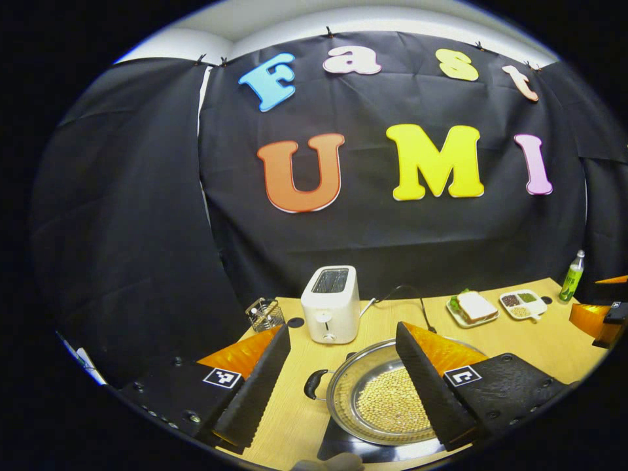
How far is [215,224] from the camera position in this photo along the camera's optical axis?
29.81 inches

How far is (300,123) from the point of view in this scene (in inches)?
25.62

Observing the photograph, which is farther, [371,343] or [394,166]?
[394,166]

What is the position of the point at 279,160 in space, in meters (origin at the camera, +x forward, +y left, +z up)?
(0.683, 0.130, 0.295)

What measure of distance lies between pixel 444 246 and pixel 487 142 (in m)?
0.488

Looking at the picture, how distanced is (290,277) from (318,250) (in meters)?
0.163

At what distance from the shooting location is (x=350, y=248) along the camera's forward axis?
685 mm

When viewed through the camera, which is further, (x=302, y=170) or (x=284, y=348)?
(x=302, y=170)

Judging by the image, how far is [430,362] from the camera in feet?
0.252

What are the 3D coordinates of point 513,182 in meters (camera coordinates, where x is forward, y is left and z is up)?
(0.472, -0.709, 0.230)

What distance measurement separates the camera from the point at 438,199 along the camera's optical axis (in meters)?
0.595

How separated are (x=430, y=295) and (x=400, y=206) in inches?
15.34

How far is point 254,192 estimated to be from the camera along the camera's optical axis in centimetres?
71.6

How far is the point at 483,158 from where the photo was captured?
50.8 centimetres

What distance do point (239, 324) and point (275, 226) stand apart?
0.501 meters

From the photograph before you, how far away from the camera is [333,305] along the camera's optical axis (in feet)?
1.340

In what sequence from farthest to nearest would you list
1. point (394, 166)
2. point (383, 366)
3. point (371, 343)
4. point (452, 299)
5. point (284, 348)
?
point (394, 166) → point (452, 299) → point (371, 343) → point (383, 366) → point (284, 348)

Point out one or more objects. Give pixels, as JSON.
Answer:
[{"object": "induction cooktop", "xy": [348, 445]}]
